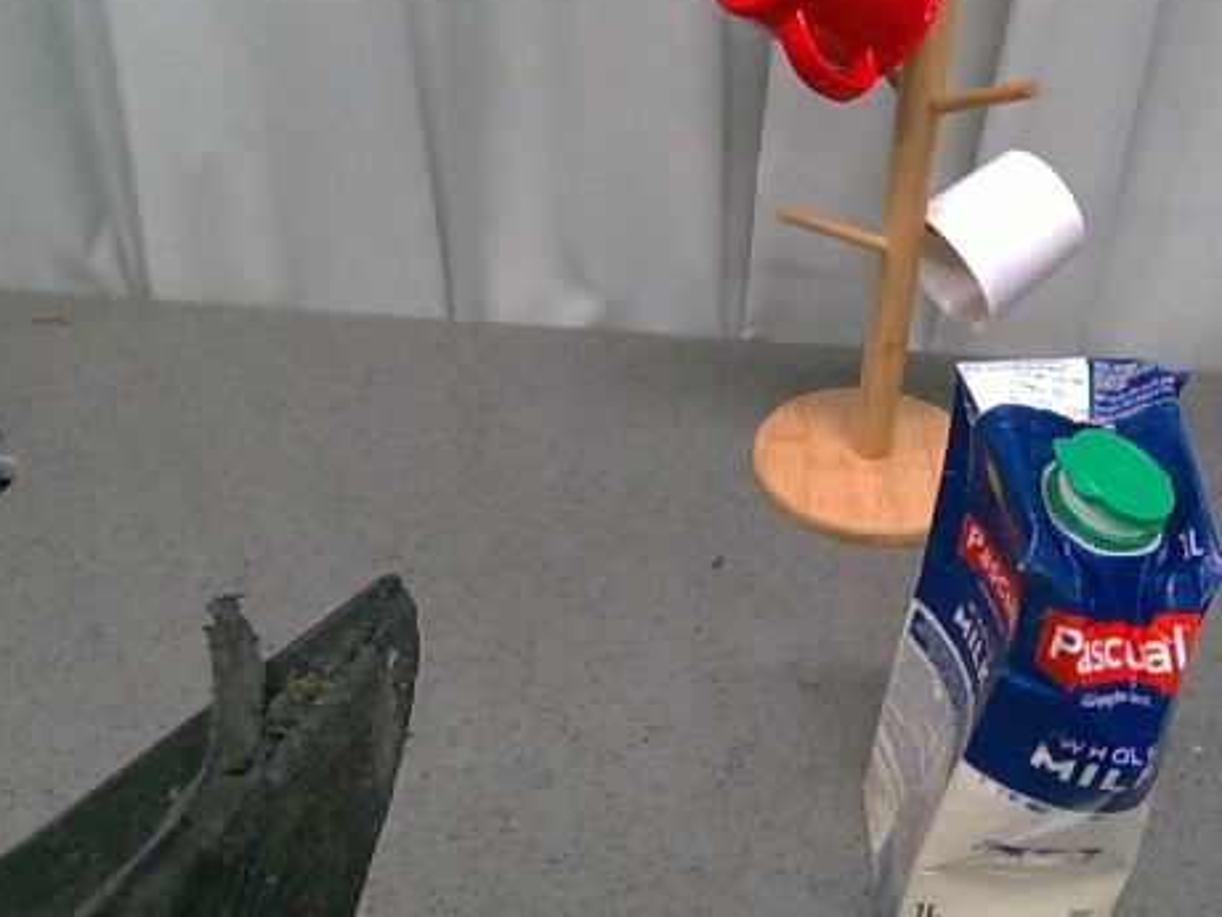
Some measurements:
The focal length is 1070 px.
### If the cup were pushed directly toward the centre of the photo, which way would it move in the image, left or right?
Left

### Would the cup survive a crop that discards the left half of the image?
Yes

